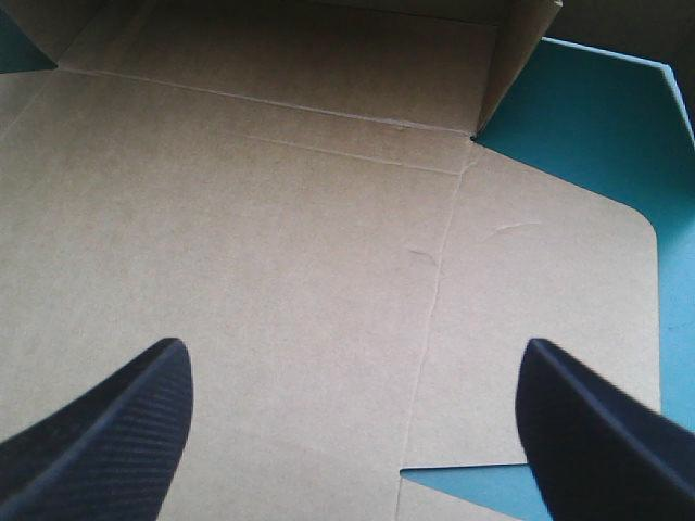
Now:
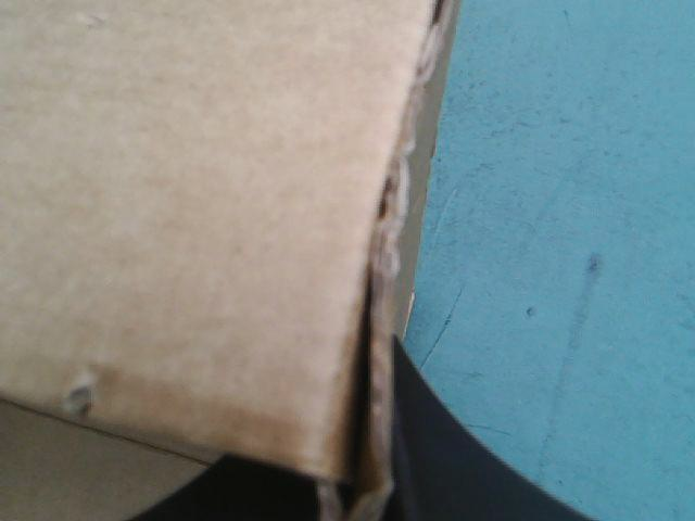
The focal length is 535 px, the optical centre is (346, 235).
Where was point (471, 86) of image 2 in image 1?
out of view
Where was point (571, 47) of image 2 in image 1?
out of view
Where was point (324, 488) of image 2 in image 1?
on the gripper
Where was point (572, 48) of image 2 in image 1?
out of view
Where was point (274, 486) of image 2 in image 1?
on the gripper
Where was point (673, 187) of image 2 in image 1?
out of view
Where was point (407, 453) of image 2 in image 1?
on the gripper
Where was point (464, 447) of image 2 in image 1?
on the gripper
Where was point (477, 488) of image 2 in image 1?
on the gripper
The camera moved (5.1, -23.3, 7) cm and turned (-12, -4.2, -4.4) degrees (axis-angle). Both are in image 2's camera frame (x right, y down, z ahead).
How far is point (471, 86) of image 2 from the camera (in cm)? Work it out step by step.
In image 1: out of view, so can't triangulate
Depth by eye ≈ 28.0 cm
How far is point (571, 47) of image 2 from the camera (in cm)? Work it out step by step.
In image 1: out of view, so can't triangulate
Depth by eye ≈ 28.3 cm
